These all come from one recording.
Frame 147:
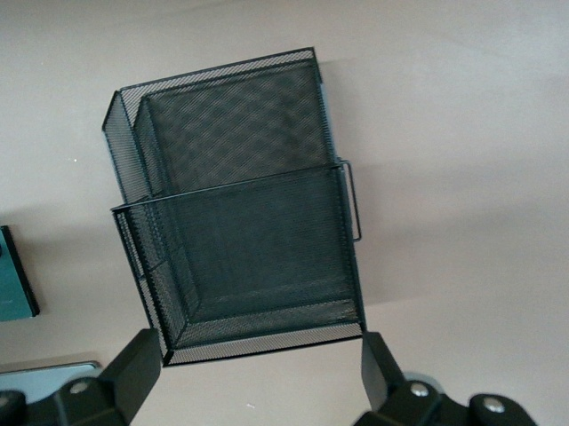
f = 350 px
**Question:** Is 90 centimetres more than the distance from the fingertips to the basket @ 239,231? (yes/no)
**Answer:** Yes

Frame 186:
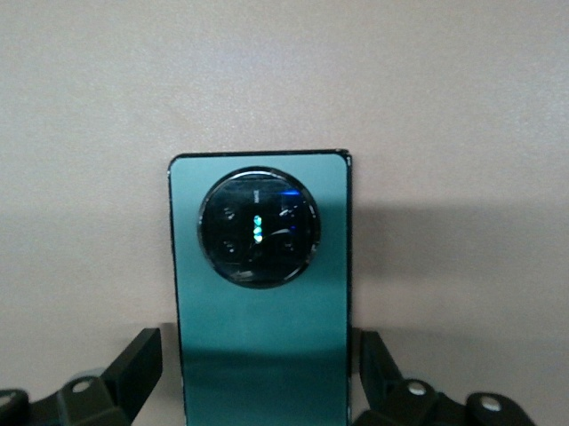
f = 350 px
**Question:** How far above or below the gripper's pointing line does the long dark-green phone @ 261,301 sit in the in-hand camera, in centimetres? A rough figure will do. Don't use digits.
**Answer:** Up by three centimetres

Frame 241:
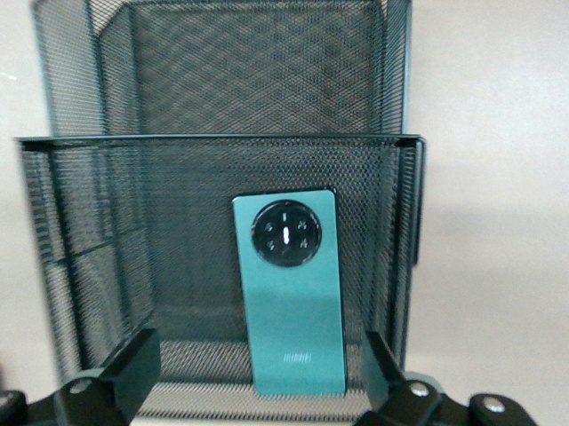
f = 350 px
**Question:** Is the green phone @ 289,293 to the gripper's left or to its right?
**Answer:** Right

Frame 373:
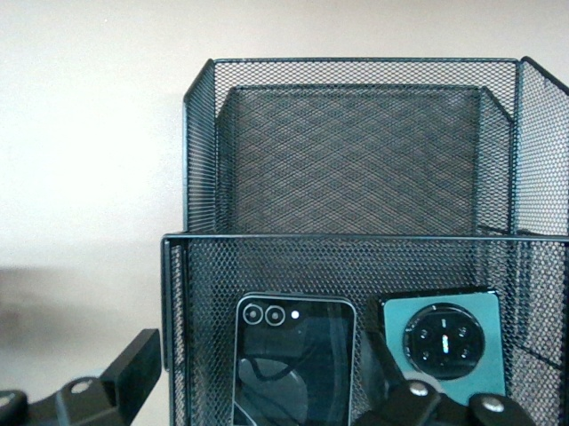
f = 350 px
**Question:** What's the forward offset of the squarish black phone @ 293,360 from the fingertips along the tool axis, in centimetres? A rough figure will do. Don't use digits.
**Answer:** Four centimetres

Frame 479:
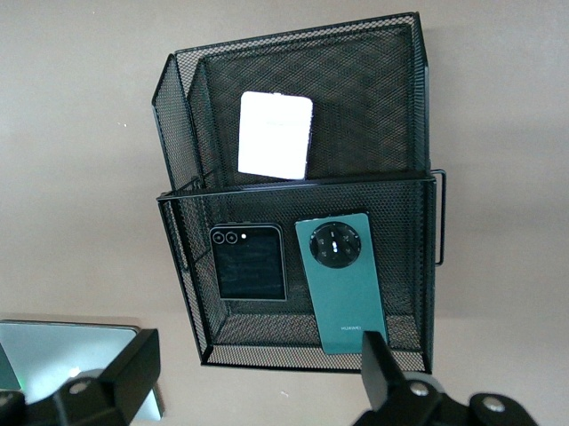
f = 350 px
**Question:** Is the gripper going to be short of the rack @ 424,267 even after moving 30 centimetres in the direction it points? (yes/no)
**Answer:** No

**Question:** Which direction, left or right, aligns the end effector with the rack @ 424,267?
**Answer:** Right

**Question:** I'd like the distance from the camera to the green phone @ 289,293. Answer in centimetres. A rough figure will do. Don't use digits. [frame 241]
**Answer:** Twenty-four centimetres

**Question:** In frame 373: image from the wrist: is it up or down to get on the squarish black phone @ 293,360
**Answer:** Down

